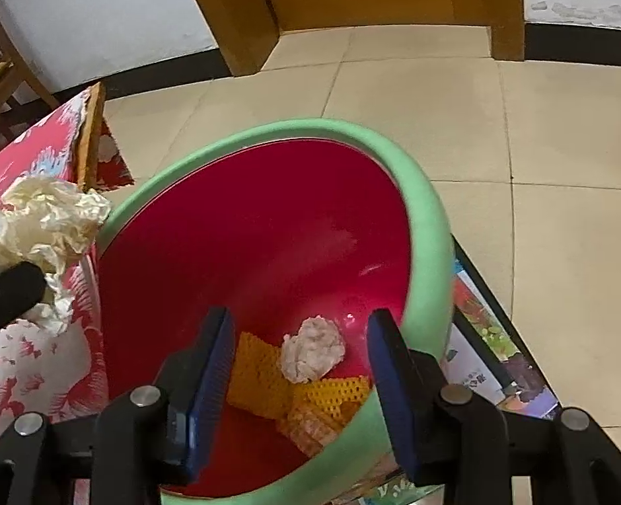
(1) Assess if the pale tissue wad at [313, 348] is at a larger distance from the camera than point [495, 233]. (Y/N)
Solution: N
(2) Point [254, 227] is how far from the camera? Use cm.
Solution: 33.2 centimeters
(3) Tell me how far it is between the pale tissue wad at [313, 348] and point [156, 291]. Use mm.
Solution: 165 millimeters
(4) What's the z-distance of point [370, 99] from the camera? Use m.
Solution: 1.064 meters
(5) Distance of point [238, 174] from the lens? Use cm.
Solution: 29.2 centimeters
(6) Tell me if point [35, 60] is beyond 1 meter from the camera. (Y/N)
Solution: Y
